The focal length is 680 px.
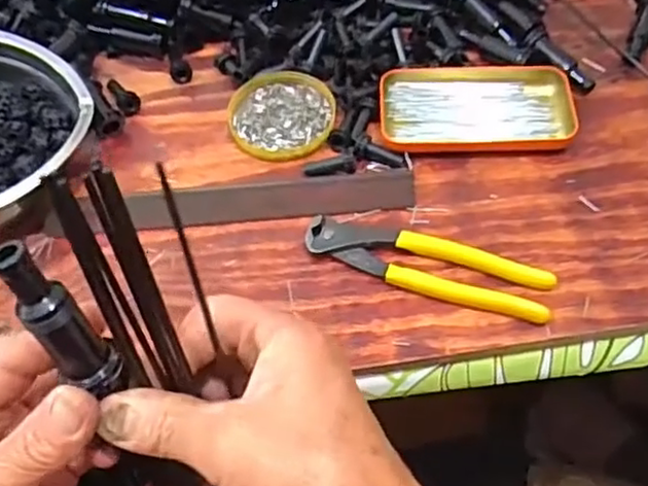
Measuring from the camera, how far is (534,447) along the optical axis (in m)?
1.138

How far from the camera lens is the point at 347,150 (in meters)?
0.512

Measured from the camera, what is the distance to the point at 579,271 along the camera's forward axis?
46.0cm

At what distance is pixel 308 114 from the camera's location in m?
0.548

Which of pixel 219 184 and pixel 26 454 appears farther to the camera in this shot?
pixel 219 184

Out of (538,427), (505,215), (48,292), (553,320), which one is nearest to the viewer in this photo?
(48,292)

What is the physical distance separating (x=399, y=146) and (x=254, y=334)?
0.948 feet

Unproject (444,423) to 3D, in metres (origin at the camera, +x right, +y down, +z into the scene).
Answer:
(0.209, 0.312, 1.177)

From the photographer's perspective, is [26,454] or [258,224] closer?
[26,454]

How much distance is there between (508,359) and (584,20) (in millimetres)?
324

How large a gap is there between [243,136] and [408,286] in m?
0.186

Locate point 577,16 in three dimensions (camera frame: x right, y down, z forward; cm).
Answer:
(22.1, -19.7, 59.4)

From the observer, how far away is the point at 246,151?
53.2 cm

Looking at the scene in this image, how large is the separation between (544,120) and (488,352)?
198mm

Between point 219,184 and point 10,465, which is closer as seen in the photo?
point 10,465

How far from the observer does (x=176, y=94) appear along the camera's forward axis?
1.905ft

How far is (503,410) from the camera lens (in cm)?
116.6

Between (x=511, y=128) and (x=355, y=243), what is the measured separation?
0.166 meters

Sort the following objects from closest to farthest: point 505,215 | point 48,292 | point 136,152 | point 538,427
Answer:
1. point 48,292
2. point 505,215
3. point 136,152
4. point 538,427

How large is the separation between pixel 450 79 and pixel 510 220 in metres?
0.138

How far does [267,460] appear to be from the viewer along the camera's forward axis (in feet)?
0.752

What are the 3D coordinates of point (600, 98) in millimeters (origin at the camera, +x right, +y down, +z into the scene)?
(220, -115, 543)

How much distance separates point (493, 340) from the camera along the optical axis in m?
0.438
